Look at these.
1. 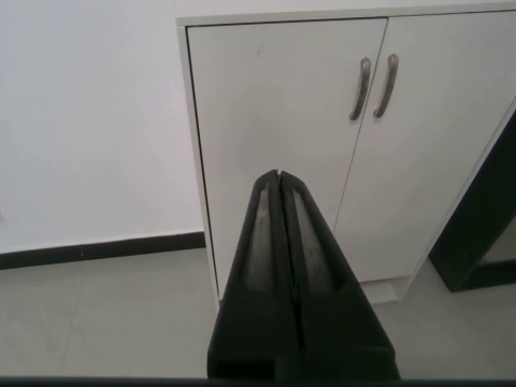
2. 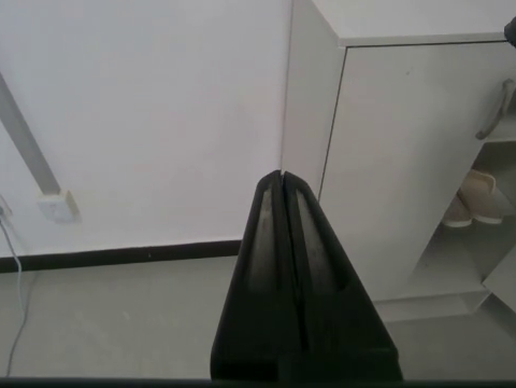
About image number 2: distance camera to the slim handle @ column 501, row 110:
421 millimeters
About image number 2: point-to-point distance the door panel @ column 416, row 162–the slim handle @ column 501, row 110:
109 millimeters
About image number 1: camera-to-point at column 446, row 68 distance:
432 millimeters
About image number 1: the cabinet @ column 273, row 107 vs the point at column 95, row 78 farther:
The point at column 95, row 78
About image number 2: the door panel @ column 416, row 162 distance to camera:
470 millimeters
